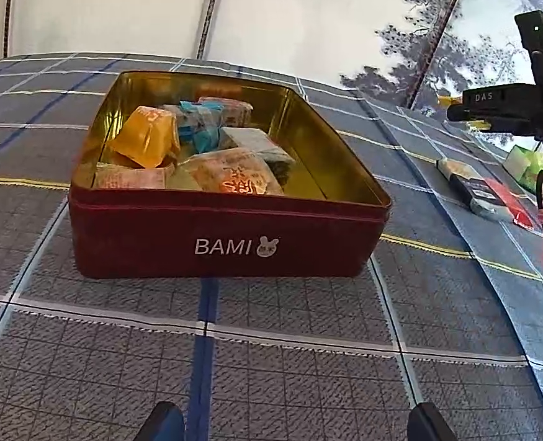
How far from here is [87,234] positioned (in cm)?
17.0

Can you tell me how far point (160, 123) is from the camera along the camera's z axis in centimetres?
28.0

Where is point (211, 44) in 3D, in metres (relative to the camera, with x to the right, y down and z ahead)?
(-0.134, -0.398, 0.787)

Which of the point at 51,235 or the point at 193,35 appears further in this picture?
the point at 193,35

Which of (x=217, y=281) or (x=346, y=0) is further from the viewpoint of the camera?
(x=346, y=0)

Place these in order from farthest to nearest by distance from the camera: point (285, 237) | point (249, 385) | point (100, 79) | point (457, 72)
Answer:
point (457, 72) → point (100, 79) → point (285, 237) → point (249, 385)

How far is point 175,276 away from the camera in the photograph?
0.649 ft

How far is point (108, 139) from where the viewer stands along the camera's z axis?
11.82 inches

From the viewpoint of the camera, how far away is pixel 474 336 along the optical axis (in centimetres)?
21.4

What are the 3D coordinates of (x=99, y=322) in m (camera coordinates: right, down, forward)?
(-0.082, 0.044, 0.162)

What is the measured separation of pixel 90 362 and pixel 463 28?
3.165ft

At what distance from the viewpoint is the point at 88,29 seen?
0.73 metres

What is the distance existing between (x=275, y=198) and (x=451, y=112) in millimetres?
269

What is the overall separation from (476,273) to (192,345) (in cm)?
23.4

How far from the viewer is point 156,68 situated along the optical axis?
560mm

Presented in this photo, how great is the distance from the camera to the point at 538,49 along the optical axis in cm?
22.3

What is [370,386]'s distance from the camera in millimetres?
167

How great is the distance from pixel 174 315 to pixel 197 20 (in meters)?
0.76

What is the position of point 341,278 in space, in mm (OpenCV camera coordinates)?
(43, 35, 230)

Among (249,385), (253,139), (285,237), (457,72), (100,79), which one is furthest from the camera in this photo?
(457,72)

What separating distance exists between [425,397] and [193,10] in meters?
0.83

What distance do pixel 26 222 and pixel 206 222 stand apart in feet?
0.41

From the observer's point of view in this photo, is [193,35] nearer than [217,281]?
No
